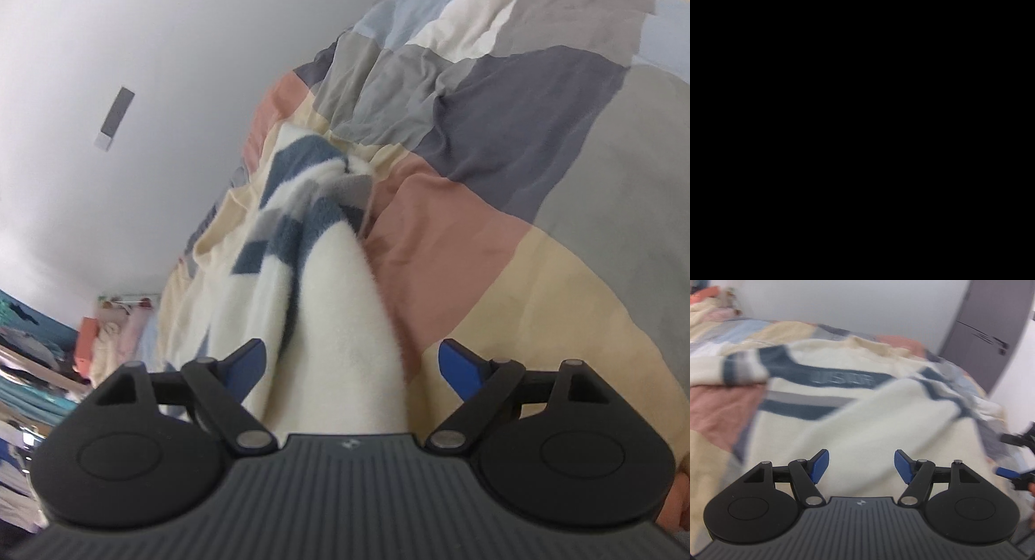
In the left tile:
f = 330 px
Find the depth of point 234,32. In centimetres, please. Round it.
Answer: 115
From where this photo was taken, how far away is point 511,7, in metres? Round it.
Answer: 0.23
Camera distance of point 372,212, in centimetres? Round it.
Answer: 28
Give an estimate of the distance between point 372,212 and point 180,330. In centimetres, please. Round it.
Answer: 45
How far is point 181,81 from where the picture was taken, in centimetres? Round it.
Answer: 119
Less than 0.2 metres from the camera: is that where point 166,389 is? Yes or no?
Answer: Yes.
